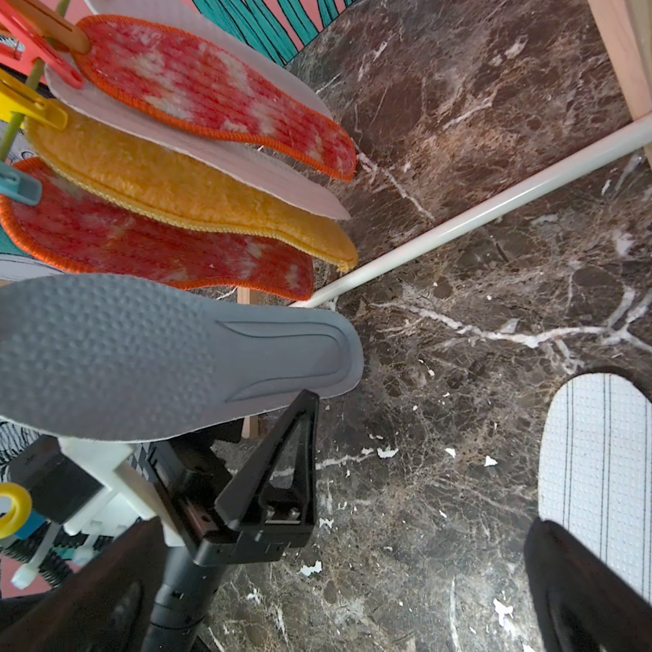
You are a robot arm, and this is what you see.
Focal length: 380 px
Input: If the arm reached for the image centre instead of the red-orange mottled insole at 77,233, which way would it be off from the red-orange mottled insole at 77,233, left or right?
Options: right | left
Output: right
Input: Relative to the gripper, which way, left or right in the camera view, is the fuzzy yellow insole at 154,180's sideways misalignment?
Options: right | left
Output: left
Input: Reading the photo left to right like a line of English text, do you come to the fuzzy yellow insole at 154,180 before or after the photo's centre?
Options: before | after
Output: before
